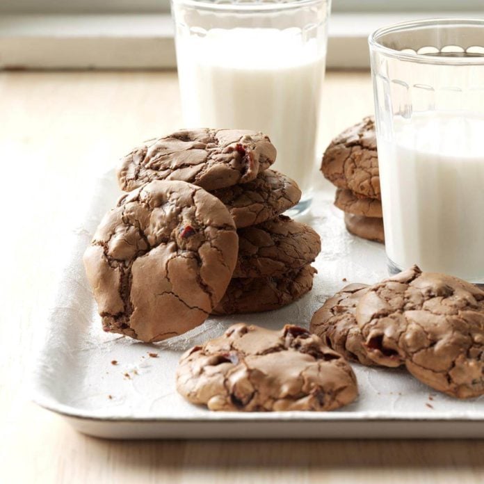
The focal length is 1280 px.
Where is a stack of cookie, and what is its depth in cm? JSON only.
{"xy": [199, 236], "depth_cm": 54.8}
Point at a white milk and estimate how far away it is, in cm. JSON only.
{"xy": [256, 90], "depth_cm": 68.6}
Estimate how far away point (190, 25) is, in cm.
69.6
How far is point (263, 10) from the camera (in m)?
0.682
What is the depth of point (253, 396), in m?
0.498
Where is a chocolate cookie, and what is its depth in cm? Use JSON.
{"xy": [266, 372], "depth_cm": 50.0}
